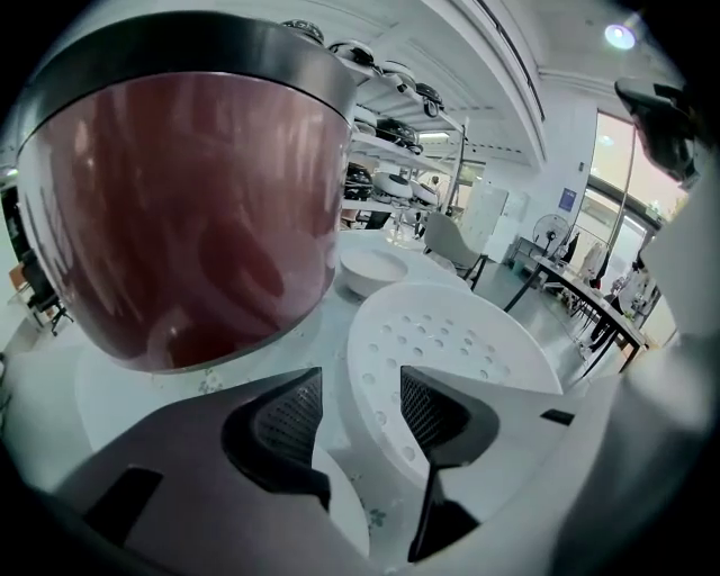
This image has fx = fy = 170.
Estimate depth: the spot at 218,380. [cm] 11.4
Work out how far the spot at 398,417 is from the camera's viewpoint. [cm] 12.0
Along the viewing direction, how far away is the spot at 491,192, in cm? 317.2
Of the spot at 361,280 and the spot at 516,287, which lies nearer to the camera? spot at 361,280
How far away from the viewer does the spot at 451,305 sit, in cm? 21.6
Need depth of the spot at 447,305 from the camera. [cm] 21.7
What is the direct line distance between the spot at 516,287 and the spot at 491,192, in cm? 242.6
